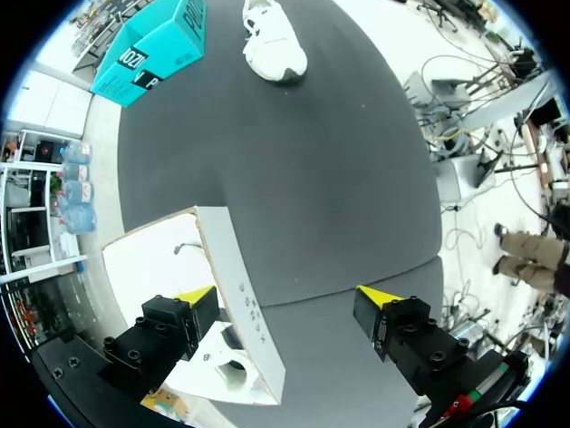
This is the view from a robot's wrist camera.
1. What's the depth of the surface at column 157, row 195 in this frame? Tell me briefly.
Approximately 33.9 centimetres.
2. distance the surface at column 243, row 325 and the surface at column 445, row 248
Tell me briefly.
Somewhere around 137.4 centimetres.
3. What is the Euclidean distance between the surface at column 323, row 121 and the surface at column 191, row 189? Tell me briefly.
approx 27.0 centimetres
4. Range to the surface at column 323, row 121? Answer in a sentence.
It's roughly 29.9 centimetres from the lens.
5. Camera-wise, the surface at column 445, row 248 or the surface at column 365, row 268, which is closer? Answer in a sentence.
I'd say the surface at column 365, row 268.
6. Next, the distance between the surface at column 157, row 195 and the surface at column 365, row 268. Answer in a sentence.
They're about 43.3 centimetres apart.
